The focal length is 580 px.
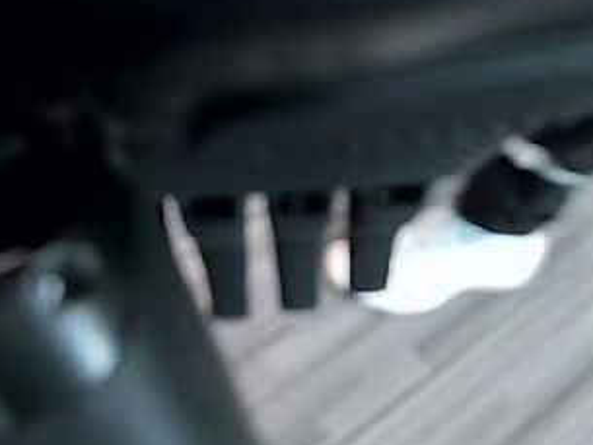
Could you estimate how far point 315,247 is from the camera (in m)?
0.129

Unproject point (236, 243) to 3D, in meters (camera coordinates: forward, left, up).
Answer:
(0.123, 0.013, -0.005)

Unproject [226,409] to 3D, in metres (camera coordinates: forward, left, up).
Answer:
(0.082, 0.010, -0.027)

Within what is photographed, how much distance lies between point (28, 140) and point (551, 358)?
74.3cm

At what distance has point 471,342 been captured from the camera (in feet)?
2.309

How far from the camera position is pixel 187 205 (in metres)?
0.106

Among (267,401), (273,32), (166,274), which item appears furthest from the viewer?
(267,401)

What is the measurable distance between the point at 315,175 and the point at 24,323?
38mm

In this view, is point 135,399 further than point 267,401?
No

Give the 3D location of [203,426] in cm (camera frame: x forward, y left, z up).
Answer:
(7.5, 1.2, -2.7)

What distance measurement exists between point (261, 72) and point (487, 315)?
2.381ft

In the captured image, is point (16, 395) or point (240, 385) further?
point (240, 385)

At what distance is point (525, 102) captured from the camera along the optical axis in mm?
63

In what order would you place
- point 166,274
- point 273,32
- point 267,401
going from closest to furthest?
point 273,32 < point 166,274 < point 267,401

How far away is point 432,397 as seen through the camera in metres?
0.652

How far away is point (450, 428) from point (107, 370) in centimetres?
63.4

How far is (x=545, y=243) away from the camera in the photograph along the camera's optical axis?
0.807 meters

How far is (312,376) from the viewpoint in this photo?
25.74 inches

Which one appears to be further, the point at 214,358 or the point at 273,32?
the point at 214,358

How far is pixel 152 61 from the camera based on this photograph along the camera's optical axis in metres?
0.060

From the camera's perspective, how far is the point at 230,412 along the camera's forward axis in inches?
3.22
